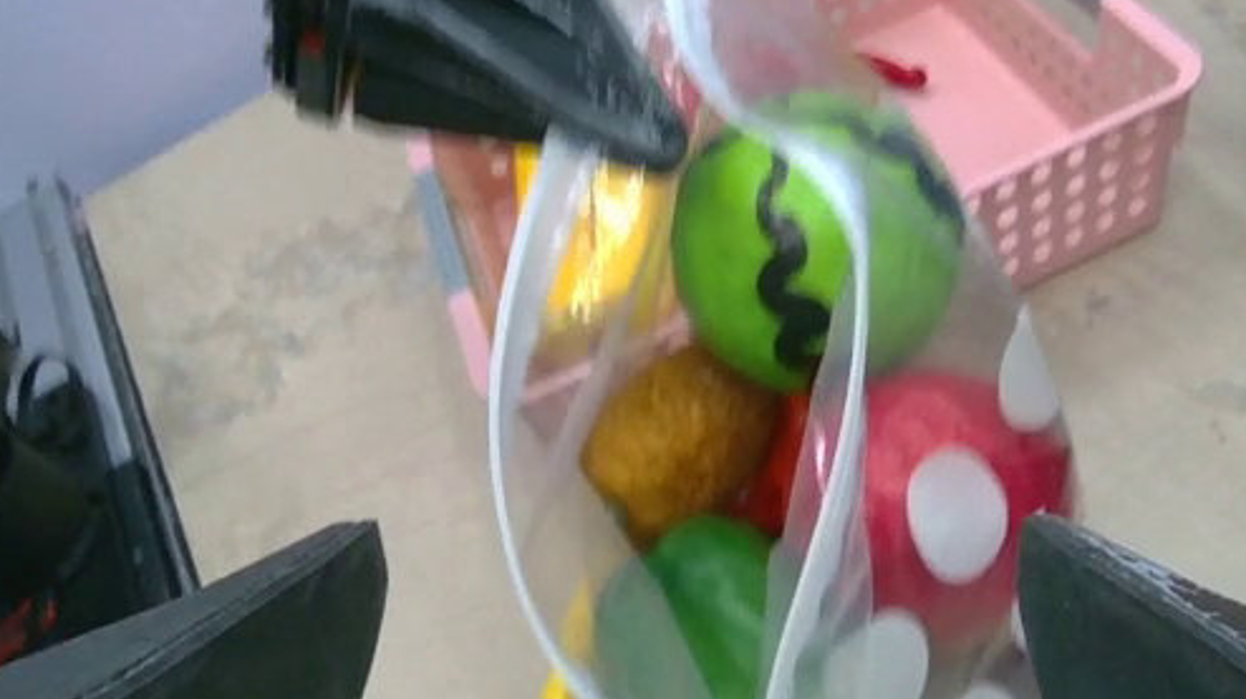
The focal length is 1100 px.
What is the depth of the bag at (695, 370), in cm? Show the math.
True size ≈ 13.9 cm
Edge pixels: (490, 370), (1048, 370)
Size in the image = 1048 − 490 = 558 px
Depth = focal length × true size ÷ size in the image = 1100 × 13.9 ÷ 558 = 27.4 cm
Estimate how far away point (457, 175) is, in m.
0.501
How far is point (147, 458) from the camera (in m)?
0.525
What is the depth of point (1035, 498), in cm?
26.9
